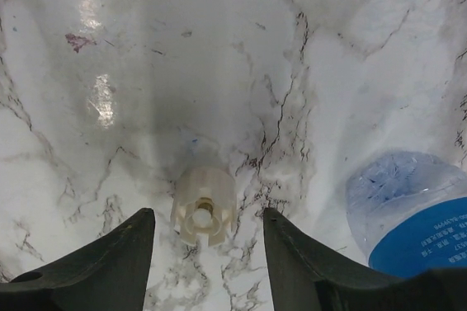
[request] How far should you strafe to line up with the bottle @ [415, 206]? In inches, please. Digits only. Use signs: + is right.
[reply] 3.5
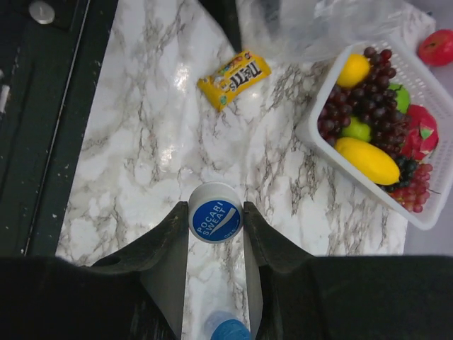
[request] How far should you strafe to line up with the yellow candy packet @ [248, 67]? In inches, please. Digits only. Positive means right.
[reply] 1.7
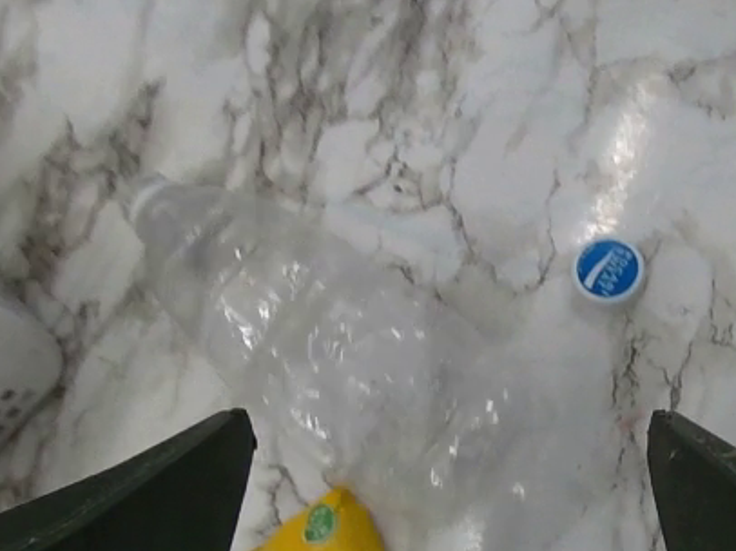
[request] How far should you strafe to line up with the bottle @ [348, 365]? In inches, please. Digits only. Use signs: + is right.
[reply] -2.0
